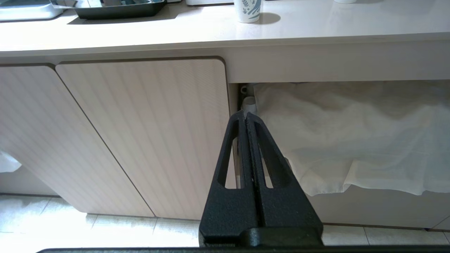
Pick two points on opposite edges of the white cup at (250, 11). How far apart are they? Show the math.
True size ≈ 5.3 cm
Opposite edges: (236, 11), (259, 11)
Size in the image = 259 - 236 = 23 px
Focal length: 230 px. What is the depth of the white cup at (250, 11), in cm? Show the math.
Depth = focal length · true size / size in the image = 230 · 5.3 / 23 = 53.0 cm
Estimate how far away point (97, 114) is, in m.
0.635
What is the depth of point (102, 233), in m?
1.119
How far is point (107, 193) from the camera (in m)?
0.980
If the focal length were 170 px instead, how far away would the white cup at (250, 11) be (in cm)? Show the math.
Depth = focal length · true size / size in the image = 170 · 5.3 / 23 = 39.2 cm
